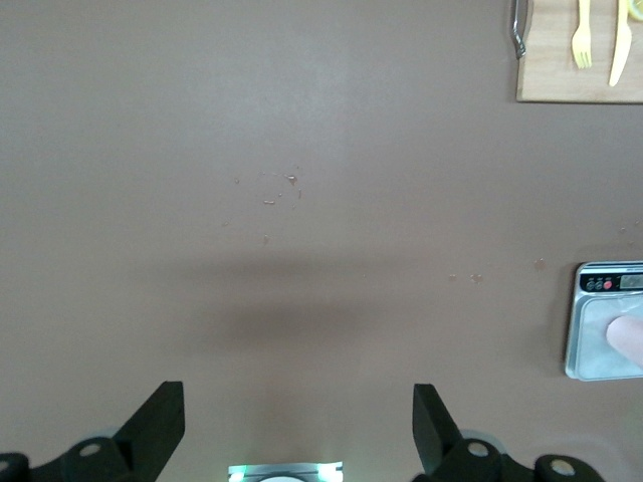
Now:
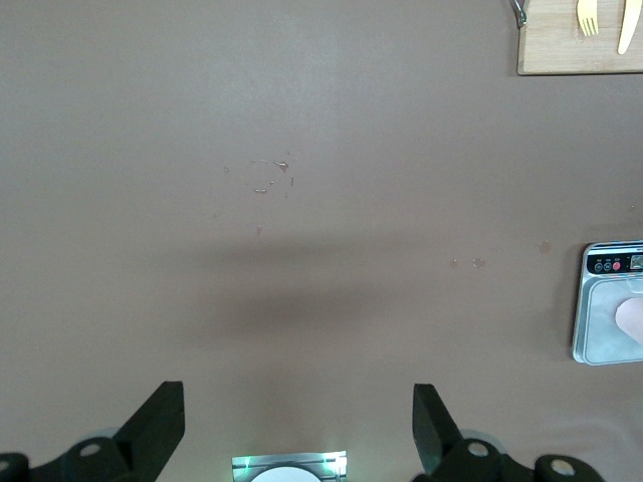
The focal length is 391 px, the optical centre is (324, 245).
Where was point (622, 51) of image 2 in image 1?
[613, 83]
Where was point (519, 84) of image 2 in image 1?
[518, 110]
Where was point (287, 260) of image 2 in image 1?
[292, 270]
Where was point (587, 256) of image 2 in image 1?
[580, 275]
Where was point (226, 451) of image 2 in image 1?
[223, 460]
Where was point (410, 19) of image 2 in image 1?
[417, 46]
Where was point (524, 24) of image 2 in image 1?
[523, 55]
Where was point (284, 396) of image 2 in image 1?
[284, 404]
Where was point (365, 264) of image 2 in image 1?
[367, 276]
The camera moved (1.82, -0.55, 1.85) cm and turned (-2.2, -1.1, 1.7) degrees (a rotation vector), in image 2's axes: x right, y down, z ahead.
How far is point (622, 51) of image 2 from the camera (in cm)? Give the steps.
Same point in image 1: (613, 83)
Lens distortion: small
Corrected for the turn = (613, 83) rotated by (2.2, 1.1, -1.7) degrees = (625, 54)
Disparity in x = 625 - 622 = 3 px, too small to triangulate
Depth: about 53.2 cm
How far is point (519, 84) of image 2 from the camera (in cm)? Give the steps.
Same point in image 1: (518, 110)
Lens distortion: small
Corrected for the turn = (518, 110) rotated by (2.2, 1.1, -1.7) degrees = (526, 86)
Disparity in x = 526 - 519 = 7 px, too small to triangulate
Depth: about 54.3 cm
